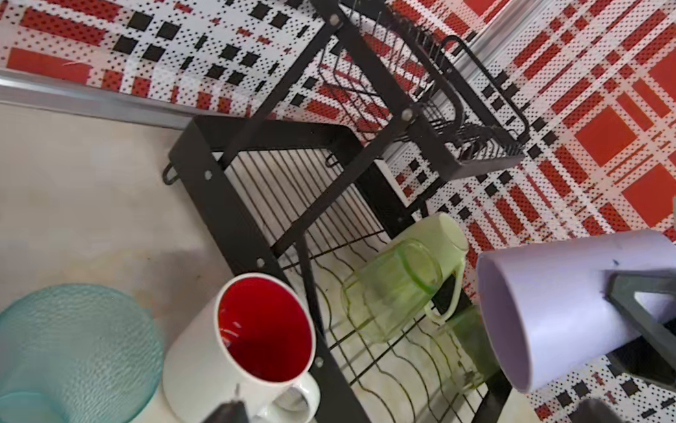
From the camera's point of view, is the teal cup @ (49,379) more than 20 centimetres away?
yes
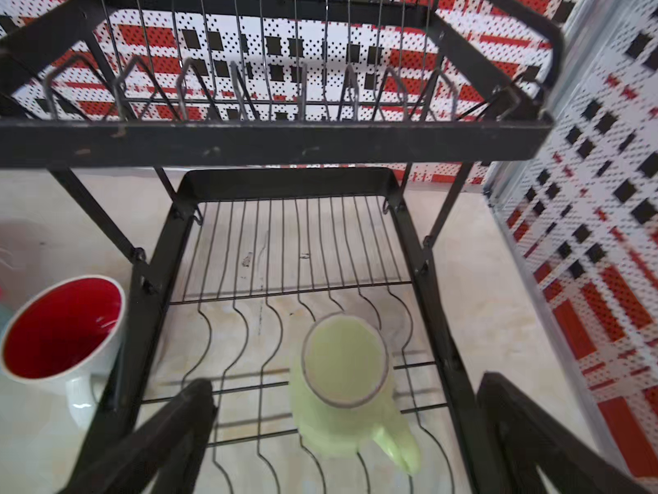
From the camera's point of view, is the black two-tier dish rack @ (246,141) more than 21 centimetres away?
no
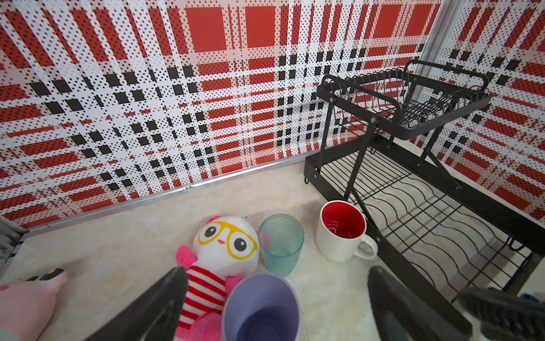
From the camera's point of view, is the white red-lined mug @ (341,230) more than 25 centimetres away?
yes
